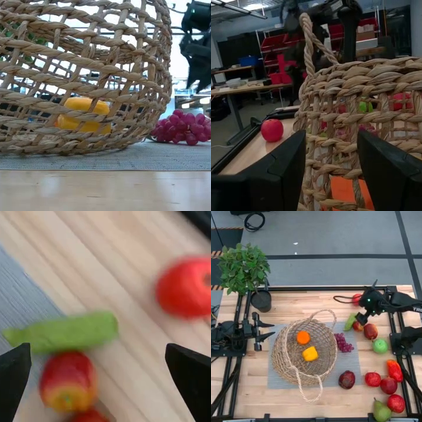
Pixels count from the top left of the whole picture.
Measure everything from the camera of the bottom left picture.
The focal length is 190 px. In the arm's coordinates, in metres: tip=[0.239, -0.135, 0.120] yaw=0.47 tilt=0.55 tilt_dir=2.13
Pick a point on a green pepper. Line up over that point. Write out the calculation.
Green pepper: at (64, 331)
Spot straight below the gripper: (98, 352)
Gap right in the picture ~ -0.035 m
Gap up in the picture ~ 0.021 m
Picture right, in the arm's axes = (cos(yaw), sin(yaw)) = (cos(0.47), sin(0.47)) = (0.892, 0.453)
Picture up, in the arm's axes = (-sin(yaw), cos(yaw)) = (-0.453, 0.892)
Move = gap right * picture right + gap up * picture up = -0.035 * (0.892, 0.453) + 0.021 * (-0.453, 0.892) = (-0.041, 0.003) m
Target = tip + move = (0.239, -0.135) + (-0.041, 0.003) = (0.198, -0.132) m
Length of the move = sqrt((-0.041)**2 + 0.003**2) = 0.041 m
Lined up before the move (within 0.02 m)? 0.041 >= 0.02, so no
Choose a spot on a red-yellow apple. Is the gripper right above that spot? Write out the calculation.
Red-yellow apple: at (68, 380)
Spot straight below the gripper: (98, 352)
Gap right in the picture ~ -0.029 m
Gap up in the picture ~ -0.026 m
Picture right, in the arm's axes = (cos(yaw), sin(yaw)) = (cos(0.47), sin(0.47)) = (0.892, 0.453)
Picture up, in the arm's axes = (-sin(yaw), cos(yaw)) = (-0.453, 0.892)
Move = gap right * picture right + gap up * picture up = -0.029 * (0.892, 0.453) + (-0.026) * (-0.453, 0.892) = (-0.014, -0.036) m
Target = tip + move = (0.239, -0.135) + (-0.014, -0.036) = (0.225, -0.171) m
Length of the move = sqrt((-0.014)**2 + (-0.036)**2) = 0.039 m
Lined up (within 0.02 m)? 0.039 >= 0.02, so no
